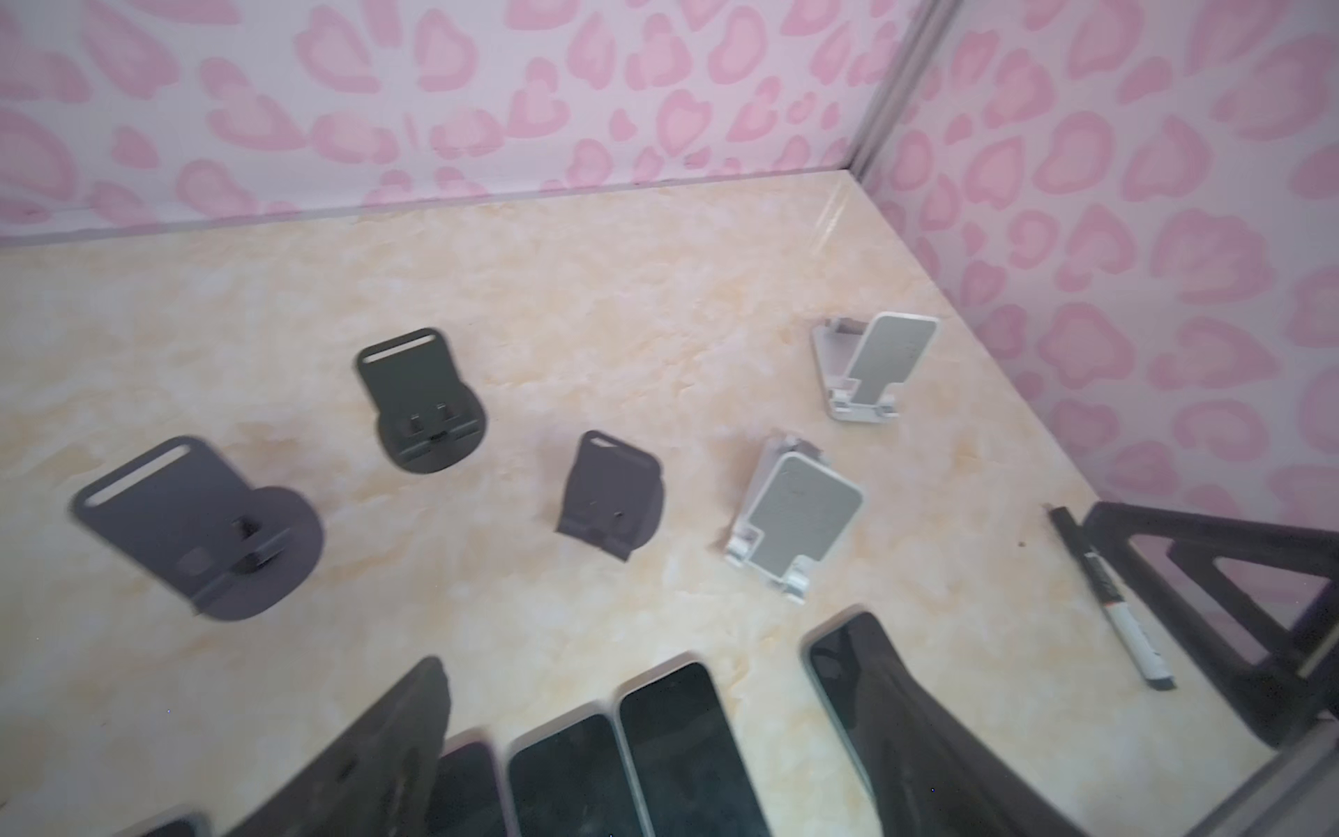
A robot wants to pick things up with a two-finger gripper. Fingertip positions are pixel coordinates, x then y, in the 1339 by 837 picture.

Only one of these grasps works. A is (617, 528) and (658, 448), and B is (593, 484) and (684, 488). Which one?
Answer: A

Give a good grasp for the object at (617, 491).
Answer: [[556, 448], [676, 504]]

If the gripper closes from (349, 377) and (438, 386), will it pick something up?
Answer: No

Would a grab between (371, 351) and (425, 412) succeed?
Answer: Yes

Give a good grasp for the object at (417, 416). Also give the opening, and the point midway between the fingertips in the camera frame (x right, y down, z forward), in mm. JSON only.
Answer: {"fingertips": [[346, 391], [466, 349]], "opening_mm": 80, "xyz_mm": [-169, -32, 326]}

